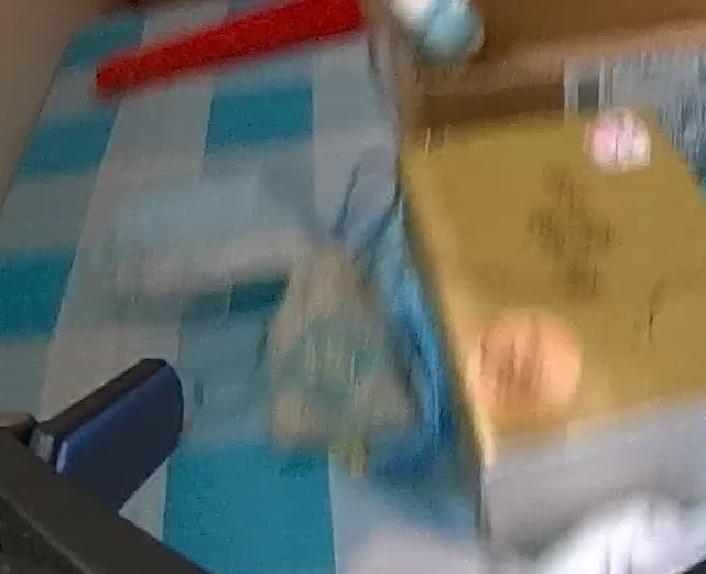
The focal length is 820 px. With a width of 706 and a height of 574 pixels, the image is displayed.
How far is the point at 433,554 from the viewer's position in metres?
0.209

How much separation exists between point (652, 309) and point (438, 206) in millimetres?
76

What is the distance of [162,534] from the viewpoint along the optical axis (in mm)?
256

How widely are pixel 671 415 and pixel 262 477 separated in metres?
0.137

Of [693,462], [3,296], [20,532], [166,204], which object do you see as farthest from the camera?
[3,296]

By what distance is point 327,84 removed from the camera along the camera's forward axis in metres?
0.434

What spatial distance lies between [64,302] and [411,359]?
15.7 centimetres

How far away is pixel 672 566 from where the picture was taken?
0.611 feet

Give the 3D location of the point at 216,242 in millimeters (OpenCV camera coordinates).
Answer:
(-52, -16, 311)

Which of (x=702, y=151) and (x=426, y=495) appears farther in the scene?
(x=702, y=151)

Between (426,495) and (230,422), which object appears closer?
(426,495)

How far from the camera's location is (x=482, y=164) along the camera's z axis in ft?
0.876

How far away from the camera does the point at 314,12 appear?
465 millimetres

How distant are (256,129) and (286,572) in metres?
0.240

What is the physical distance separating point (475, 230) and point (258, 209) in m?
0.105

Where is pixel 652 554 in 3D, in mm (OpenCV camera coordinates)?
(72, 69, 187)

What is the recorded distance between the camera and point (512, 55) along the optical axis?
1.375ft

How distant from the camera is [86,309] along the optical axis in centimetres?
33.7

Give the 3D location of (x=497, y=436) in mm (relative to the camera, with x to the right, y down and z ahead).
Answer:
(34, 37, 194)

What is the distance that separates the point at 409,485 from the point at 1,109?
30.4cm

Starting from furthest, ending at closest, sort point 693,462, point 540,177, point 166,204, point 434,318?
point 166,204 > point 540,177 > point 434,318 > point 693,462

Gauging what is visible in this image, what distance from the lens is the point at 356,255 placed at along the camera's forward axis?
1.104 ft
